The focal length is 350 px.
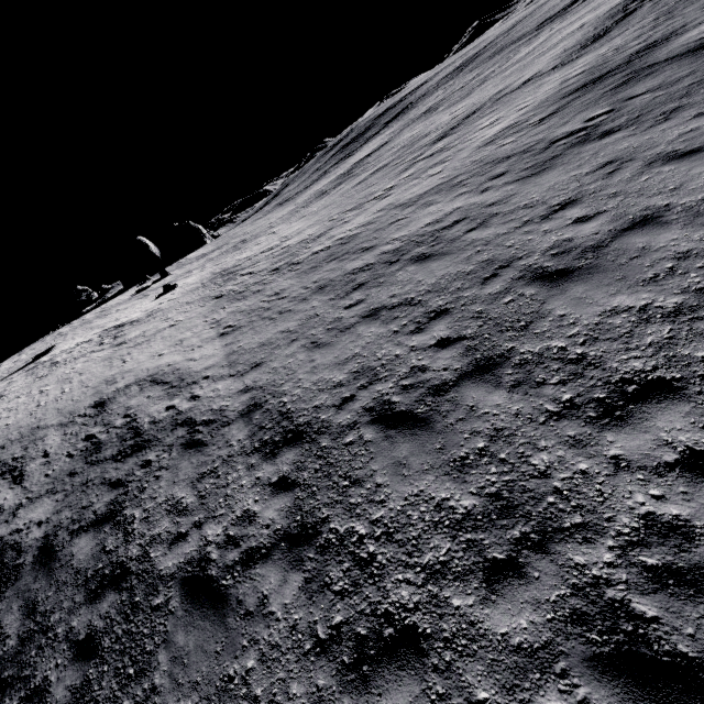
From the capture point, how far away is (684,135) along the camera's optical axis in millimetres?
7820

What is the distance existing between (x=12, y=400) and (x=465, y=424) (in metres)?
24.6

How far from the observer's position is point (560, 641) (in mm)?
3143

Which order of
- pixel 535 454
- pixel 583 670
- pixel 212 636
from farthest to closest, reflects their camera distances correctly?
1. pixel 212 636
2. pixel 535 454
3. pixel 583 670

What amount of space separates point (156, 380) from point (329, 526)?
36.8ft

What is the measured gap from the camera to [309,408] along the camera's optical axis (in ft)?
25.4

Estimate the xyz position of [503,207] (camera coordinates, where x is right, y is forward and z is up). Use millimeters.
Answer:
(4337, 10094, 4148)

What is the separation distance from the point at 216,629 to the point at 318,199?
38.5m

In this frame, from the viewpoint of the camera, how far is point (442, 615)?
12.3 ft

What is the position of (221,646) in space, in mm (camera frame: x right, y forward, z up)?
(-1785, 4820, -4029)

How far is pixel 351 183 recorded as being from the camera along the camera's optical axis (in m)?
32.8

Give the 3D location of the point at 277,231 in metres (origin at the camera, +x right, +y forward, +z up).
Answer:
(-7.08, 33.56, 11.48)

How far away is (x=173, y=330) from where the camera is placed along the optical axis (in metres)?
18.5

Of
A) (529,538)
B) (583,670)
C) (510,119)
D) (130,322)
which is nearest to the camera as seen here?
(583,670)

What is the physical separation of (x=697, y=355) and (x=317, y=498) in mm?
5558

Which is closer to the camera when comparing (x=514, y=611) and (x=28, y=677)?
(x=514, y=611)

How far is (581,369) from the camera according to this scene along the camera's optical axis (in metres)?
4.99

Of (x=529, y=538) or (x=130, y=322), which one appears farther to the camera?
(x=130, y=322)

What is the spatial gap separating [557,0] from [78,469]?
2643 inches

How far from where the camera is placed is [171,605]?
5688 mm

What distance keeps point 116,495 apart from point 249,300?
9848 mm

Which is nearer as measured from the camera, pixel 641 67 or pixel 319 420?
pixel 319 420

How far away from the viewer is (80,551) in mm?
7848
